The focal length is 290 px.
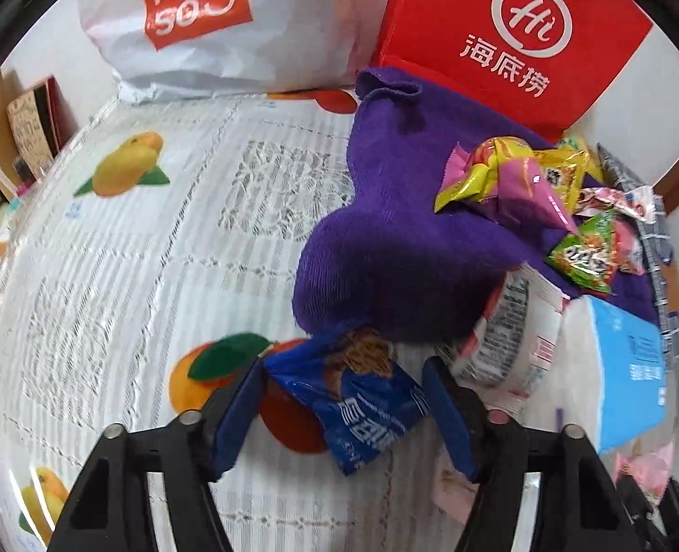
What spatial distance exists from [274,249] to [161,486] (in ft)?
0.434

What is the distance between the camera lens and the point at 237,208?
0.150 m

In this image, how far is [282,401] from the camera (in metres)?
0.112

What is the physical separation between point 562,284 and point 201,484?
245 mm

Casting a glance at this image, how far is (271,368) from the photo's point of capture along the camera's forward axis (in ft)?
0.362

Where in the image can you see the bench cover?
(119,290)

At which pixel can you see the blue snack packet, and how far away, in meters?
(355, 401), 0.104 meters

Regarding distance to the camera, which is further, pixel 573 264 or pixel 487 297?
pixel 573 264

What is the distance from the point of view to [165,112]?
180mm

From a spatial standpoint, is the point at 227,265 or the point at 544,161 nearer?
the point at 227,265

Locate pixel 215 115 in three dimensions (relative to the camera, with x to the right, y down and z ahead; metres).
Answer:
(-0.099, -0.129, 0.185)

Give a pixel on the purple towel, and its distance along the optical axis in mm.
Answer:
(396, 225), 119 mm

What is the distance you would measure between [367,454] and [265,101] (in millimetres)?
255

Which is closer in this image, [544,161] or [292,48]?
[292,48]

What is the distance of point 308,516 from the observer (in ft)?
0.298

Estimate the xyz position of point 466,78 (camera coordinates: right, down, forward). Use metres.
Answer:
(0.119, -0.190, 0.203)

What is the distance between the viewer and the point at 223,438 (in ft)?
0.214

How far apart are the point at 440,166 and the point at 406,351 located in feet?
0.478

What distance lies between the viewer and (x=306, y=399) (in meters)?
0.105

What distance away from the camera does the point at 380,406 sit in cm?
10.5
